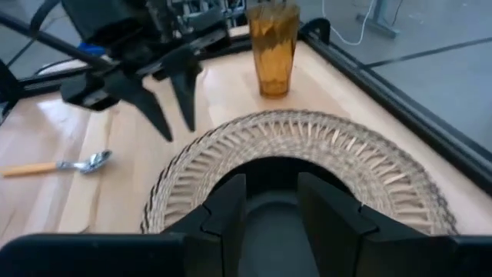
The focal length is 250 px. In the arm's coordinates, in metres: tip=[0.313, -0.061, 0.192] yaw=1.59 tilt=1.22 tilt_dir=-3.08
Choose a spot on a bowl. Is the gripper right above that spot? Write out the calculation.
Bowl: pixel (268, 219)
Spot straight below the gripper: below the image
Error right in the image ≈ -0.005 m
Error up in the image ≈ 0.098 m
Image right, in the arm's axes = (cos(yaw), sin(yaw)) = (cos(1.59), sin(1.59)) = (-0.019, 1.000)
Image up, in the arm's axes = (-sin(yaw), cos(yaw)) = (-1.000, -0.019)
Move = error right × image right + error up × image up = -0.005 × (-0.019, 1.000) + 0.098 × (-1.000, -0.019) = (-0.098, -0.007) m
New position = tip + move = (0.313, -0.061) + (-0.098, -0.007) = (0.215, -0.068) m
Distance to move = √((-0.098)² + (-0.007)²) = 0.098 m
Lined up (within 0.02 m)? 0.098 ≥ 0.02, so no
